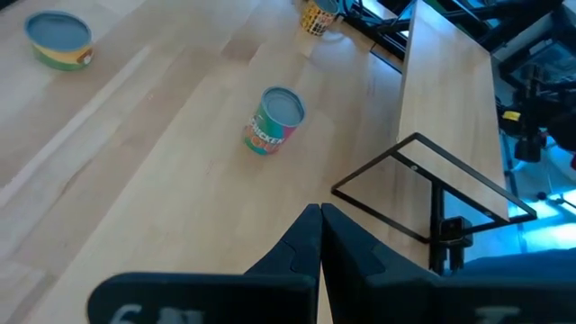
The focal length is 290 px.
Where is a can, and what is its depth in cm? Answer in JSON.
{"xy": [276, 118], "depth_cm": 38.0}
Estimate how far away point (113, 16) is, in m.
0.429
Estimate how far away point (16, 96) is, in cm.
33.0
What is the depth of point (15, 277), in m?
0.268
